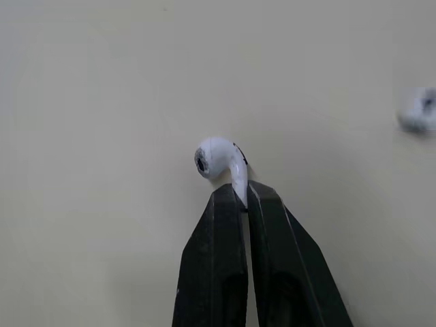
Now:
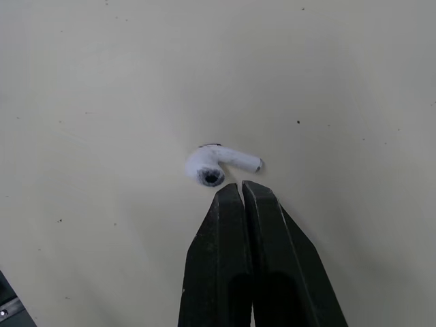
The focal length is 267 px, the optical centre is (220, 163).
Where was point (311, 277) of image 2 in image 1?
on the gripper
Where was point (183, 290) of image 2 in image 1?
on the gripper
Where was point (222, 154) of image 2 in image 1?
moved
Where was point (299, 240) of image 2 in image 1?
on the gripper
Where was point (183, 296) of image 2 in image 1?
on the gripper
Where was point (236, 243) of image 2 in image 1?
on the gripper
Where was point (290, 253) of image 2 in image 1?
on the gripper
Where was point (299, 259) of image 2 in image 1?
on the gripper
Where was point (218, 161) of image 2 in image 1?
moved
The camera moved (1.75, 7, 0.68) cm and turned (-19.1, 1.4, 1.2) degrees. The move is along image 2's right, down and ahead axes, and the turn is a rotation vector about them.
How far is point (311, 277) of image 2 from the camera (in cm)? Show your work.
In image 1: it moves with the camera, so can't triangulate
Depth ≈ 6.0 cm
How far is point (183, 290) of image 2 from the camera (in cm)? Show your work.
In image 1: it moves with the camera, so can't triangulate
Depth ≈ 5.9 cm
